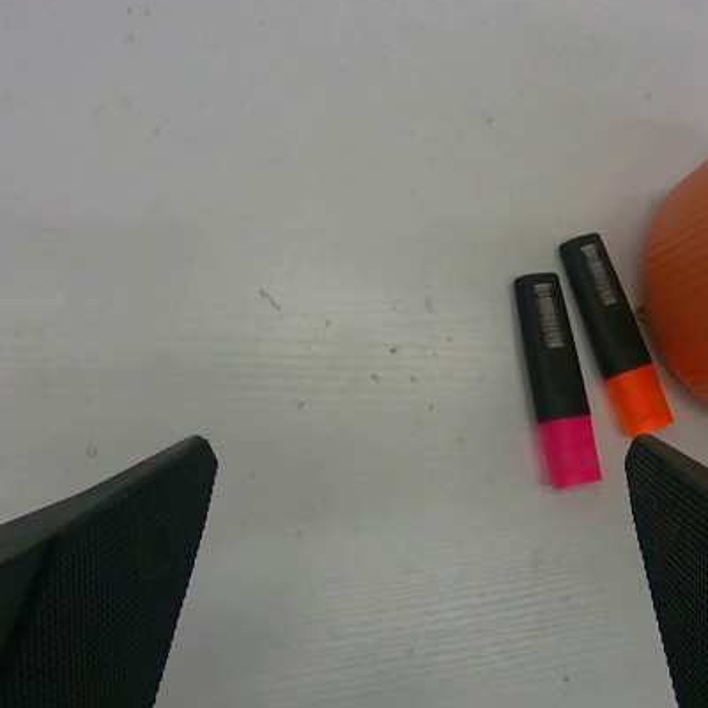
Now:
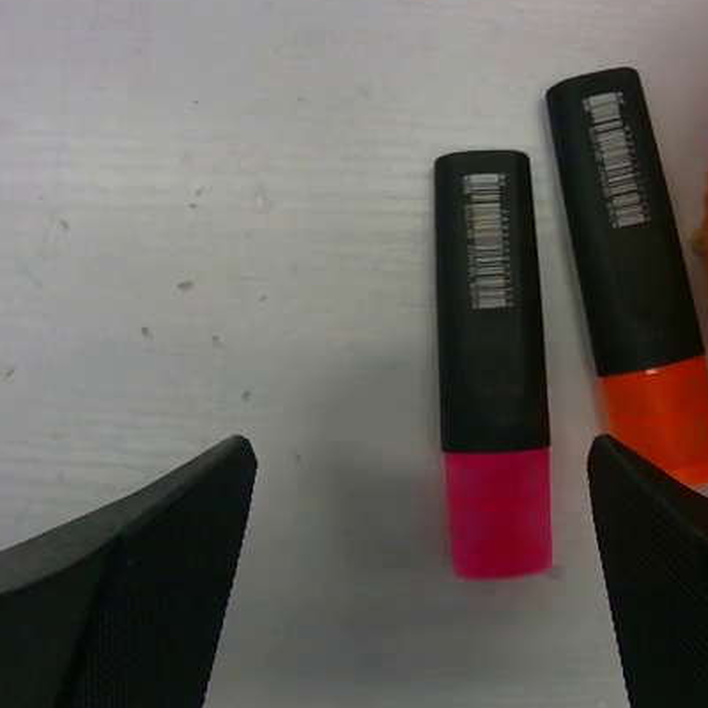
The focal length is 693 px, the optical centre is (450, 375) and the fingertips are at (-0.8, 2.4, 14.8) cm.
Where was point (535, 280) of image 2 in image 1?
[570, 333]
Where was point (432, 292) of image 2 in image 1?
[520, 344]
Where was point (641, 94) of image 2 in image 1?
[602, 244]
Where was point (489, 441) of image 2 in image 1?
[561, 413]
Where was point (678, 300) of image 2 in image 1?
[637, 337]
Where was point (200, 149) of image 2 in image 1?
[395, 280]
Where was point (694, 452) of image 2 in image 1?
[656, 411]
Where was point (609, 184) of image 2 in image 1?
[598, 286]
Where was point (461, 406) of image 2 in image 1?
[545, 397]
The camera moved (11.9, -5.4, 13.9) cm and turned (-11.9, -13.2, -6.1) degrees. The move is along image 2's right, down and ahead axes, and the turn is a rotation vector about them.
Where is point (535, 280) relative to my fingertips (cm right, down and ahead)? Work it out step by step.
In image 1: (570, 333)
Lens distortion: small
Corrected for the turn = (570, 333) rotated by (11.9, 13.2, 6.1) degrees = (765, 199)
Disparity in x = 765 - 535 = 230 px
Pixels from centre = 765 - 450 = 315 px
Depth = (focal length × move right - pixels from centre × move ahead) / disparity = (693 × 11.9 - 315 × 13.9) / 230 = (8246.7 - 4378.5) / 230 = 3868.2 / 230 = 16.8 cm
Right of the camera = (x - centre x) × depth / focal length = (535 - 450) × 16.8 / 693 = 2.1 cm
Down from the camera = (y - centre y) × depth / focal length = (280 - 375) × 16.8 / 693 = -2.3 cm
From the fingertips = (right, down, depth) - fingertips = (2.1, -2.3, 16.8) - (-0.8, 2.4, 14.8) = (2.9, -4.7, 2.0) cm
Between the fingers? no
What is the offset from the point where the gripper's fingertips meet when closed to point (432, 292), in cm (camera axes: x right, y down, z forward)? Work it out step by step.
In image 1: (520, 344)
Lens distortion: small
Corrected for the turn = (520, 344) rotated by (11.9, 13.2, 6.1) degrees = (705, 208)
Disparity in x = 705 - 432 = 273 px
Pixels from centre = 705 - 450 = 255 px
Depth = (focal length × move right - pixels from centre × move ahead) / disparity = (693 × 11.9 - 255 × 13.9) / 273 = (8246.7 - 3544.5) / 273 = 4702.2 / 273 = 17.2 cm
Right of the camera = (x - centre x) × depth / focal length = (432 - 450) × 17.2 / 693 = -0.4 cm
Down from the camera = (y - centre y) × depth / focal length = (292 - 375) × 17.2 / 693 = -2.1 cm
From the fingertips = (right, down, depth) - fingertips = (-0.4, -2.1, 17.2) - (-0.8, 2.4, 14.8) = (0.4, -4.5, 2.4) cm
Between the fingers? no
